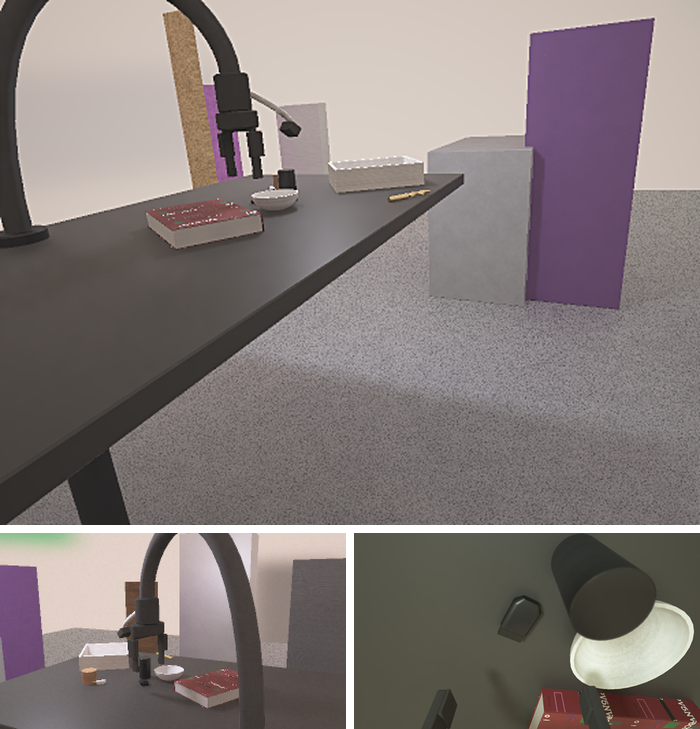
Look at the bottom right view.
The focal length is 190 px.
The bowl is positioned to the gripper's right.
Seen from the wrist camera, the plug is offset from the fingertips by two millimetres to the right.
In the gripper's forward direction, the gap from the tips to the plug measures fifty millimetres.
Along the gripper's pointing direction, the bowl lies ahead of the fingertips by fifty-six millimetres.
